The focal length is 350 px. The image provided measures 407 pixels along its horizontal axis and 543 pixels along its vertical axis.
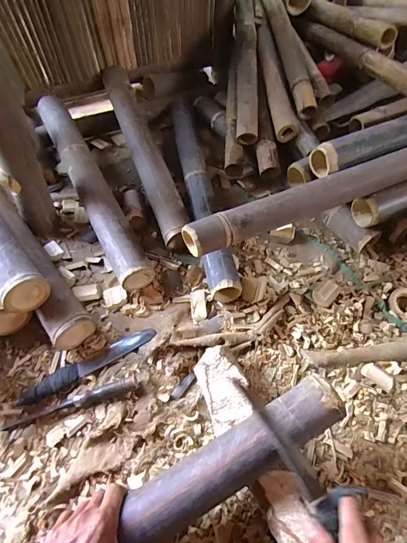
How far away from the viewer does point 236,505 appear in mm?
521

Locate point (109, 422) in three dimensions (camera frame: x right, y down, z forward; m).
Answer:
(-0.159, 0.255, 0.587)

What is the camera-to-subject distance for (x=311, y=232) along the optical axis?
2.654 ft

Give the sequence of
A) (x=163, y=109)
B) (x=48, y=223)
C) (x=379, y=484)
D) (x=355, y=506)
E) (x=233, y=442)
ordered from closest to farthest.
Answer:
(x=355, y=506) → (x=233, y=442) → (x=379, y=484) → (x=48, y=223) → (x=163, y=109)

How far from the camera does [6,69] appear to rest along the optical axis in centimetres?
88.4

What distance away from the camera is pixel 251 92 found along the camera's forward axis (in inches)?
33.41

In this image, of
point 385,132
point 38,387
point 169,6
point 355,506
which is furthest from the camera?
point 169,6

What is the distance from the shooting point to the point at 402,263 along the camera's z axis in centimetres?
74.8

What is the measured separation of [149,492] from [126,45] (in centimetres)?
106.0

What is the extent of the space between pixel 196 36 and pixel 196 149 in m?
0.401

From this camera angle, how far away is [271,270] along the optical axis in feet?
2.464

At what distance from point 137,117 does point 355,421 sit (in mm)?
849

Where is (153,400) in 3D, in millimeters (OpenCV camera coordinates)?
(-88, 226, 611)

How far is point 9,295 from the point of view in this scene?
578 mm

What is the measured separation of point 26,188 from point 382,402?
79.8 cm

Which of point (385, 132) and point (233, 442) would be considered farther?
point (385, 132)

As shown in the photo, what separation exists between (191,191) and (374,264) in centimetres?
43.7

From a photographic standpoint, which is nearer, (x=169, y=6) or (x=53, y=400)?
(x=53, y=400)

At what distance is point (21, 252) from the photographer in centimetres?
64.0

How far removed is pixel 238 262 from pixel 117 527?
1.671ft

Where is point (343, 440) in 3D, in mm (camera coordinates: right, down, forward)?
(229, 277, 569)

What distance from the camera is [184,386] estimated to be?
0.625 m

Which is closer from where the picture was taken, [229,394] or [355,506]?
[355,506]
